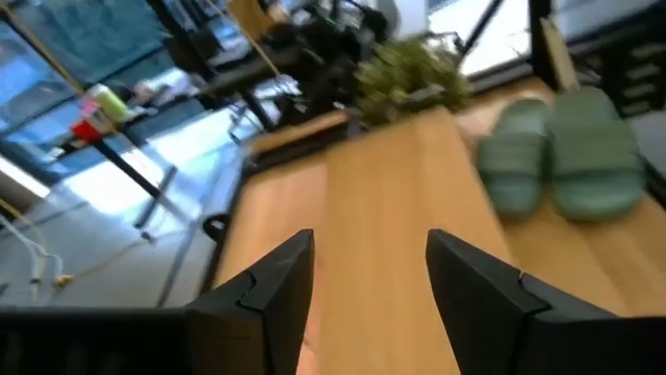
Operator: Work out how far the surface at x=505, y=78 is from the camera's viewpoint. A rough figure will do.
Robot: 72 cm
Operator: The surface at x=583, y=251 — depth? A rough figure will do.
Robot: 43 cm
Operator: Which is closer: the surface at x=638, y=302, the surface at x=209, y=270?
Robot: the surface at x=638, y=302
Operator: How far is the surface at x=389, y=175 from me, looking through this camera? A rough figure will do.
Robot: 46 cm
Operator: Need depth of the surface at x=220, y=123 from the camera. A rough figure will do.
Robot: 359 cm
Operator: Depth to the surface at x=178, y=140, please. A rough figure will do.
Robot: 379 cm
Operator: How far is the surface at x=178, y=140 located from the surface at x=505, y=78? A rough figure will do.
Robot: 376 cm
